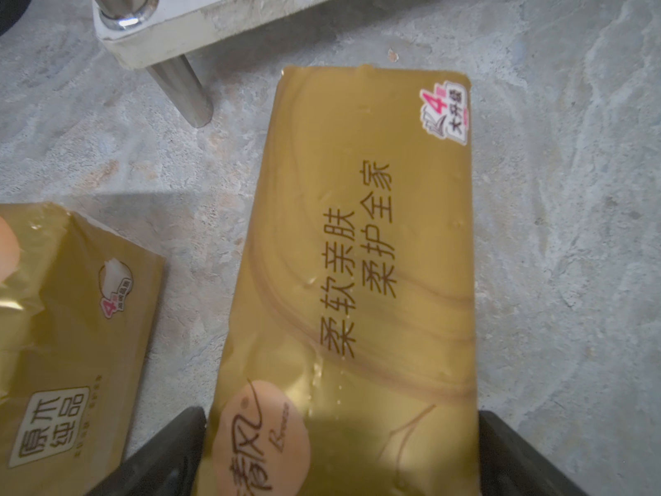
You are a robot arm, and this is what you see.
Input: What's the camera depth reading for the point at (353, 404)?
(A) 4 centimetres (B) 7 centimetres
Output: (B)
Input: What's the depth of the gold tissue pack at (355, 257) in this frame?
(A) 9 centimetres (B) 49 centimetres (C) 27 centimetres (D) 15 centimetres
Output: (A)
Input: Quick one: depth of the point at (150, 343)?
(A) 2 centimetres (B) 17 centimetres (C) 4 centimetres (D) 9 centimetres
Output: (B)
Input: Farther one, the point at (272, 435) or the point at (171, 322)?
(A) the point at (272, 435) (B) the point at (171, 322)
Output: (B)
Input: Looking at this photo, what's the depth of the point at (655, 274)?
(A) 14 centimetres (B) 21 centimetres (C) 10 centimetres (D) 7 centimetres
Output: (A)
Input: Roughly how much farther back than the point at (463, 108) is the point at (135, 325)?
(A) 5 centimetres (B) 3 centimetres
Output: (A)
